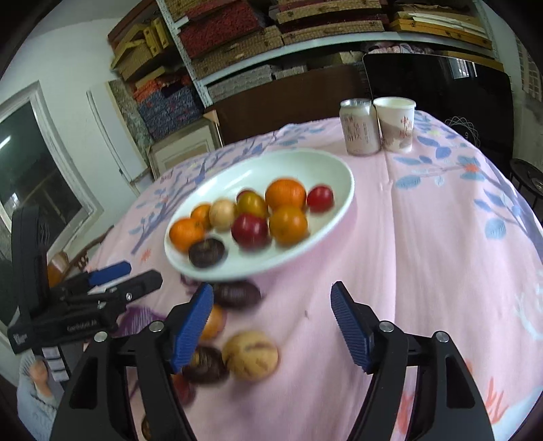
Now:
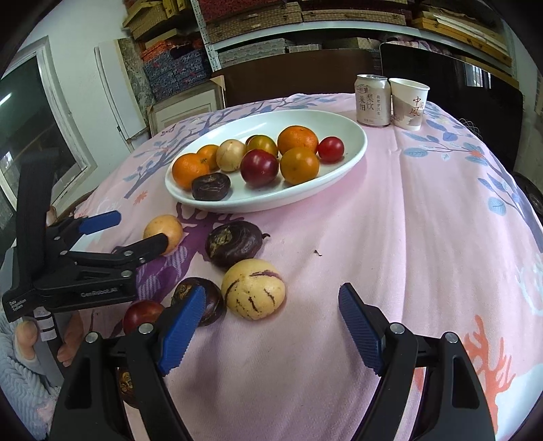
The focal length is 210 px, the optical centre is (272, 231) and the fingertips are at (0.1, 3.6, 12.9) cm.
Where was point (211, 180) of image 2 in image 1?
[206, 248]
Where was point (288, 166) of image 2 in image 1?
[277, 229]
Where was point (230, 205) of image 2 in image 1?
[224, 275]
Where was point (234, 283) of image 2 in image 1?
[230, 354]
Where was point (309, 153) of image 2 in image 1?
[296, 211]
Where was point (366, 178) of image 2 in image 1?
[357, 223]
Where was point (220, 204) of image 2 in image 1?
[214, 274]
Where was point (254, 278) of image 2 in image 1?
[247, 351]
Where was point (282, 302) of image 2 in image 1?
[275, 366]
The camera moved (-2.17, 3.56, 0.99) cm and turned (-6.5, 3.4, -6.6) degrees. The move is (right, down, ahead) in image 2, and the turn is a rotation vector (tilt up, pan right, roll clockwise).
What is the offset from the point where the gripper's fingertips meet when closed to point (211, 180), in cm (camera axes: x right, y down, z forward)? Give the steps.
Same point in image 1: (206, 248)
Lens distortion: too large to triangulate
Depth by eye: about 20.6 cm
Right of the camera: about -6.3 cm
Down from the camera: about -5.2 cm
Offset = (right, down, depth) - fingertips = (-6.3, -5.2, 20.6) - (0.1, 3.6, 12.9) = (-6.4, -8.8, 7.7) cm
Between the fingers? no
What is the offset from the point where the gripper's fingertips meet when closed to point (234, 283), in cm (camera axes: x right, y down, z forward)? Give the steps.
Same point in image 1: (230, 354)
Lens distortion: too large to triangulate
Depth by eye: about 12.1 cm
Right of the camera: about -2.3 cm
Down from the camera: about 3.1 cm
Offset = (right, down, depth) - fingertips = (-2.3, 3.1, 12.1) - (0.1, 3.6, 12.9) = (-2.4, -0.5, -0.8) cm
Between the fingers? maybe
